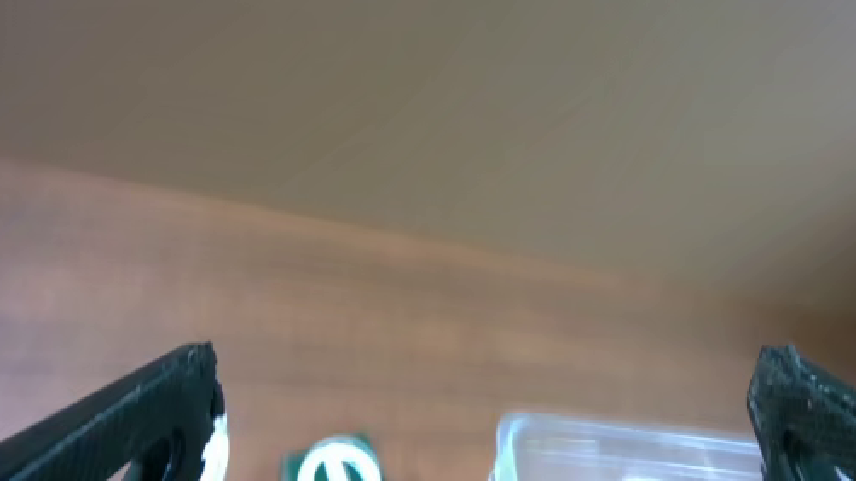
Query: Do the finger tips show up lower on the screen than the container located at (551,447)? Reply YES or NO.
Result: NO.
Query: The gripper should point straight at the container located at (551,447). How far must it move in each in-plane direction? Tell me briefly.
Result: You'd go 46 mm to the right and 272 mm down.
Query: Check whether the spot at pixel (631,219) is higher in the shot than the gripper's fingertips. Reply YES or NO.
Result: YES.
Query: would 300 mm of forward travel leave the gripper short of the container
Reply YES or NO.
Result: NO
